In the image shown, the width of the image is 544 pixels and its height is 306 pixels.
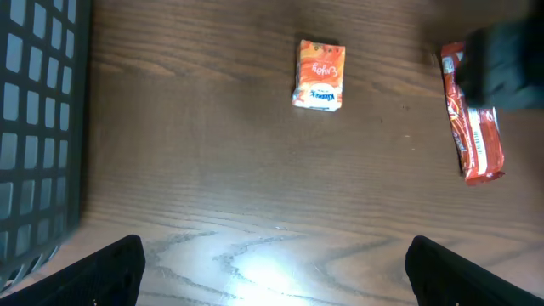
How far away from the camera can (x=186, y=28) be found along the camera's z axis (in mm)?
330

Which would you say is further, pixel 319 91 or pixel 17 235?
pixel 319 91

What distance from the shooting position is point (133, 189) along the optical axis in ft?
1.056

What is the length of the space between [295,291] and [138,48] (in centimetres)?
34.7

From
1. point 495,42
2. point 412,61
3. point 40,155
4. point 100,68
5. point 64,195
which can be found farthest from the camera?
point 412,61

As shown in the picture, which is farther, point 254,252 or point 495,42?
point 254,252

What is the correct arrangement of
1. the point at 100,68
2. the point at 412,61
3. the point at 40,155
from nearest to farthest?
the point at 40,155 < the point at 100,68 < the point at 412,61

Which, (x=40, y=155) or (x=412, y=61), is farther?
(x=412, y=61)

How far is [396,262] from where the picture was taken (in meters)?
0.344

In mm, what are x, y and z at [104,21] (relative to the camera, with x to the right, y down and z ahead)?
(-200, -156, 323)

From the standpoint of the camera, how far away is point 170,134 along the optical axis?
32.6cm

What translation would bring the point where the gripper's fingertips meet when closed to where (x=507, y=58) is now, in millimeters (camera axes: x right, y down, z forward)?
(180, -107, 113)

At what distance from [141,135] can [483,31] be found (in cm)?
34.6

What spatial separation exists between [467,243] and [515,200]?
87mm

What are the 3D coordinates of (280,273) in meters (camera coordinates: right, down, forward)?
(0.008, 0.144, 0.333)

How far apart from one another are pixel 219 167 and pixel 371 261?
0.721ft

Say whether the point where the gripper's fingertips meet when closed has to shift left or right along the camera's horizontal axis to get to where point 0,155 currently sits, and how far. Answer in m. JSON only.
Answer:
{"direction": "left", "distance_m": 0.190}

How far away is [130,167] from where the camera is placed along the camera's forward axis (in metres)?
0.322

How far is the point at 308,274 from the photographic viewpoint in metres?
0.335

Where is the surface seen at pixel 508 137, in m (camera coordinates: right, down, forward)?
(0.311, -0.022, 0.361)

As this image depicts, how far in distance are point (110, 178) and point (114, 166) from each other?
1.5 cm

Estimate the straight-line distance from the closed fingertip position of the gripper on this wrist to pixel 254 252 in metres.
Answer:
0.251

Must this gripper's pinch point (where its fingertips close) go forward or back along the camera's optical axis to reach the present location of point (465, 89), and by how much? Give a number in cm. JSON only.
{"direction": "forward", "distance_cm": 14.2}

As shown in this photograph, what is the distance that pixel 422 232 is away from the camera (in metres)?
0.347

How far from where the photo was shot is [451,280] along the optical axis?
73 millimetres

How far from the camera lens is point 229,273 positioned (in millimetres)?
328

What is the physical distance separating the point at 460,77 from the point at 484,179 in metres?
0.177
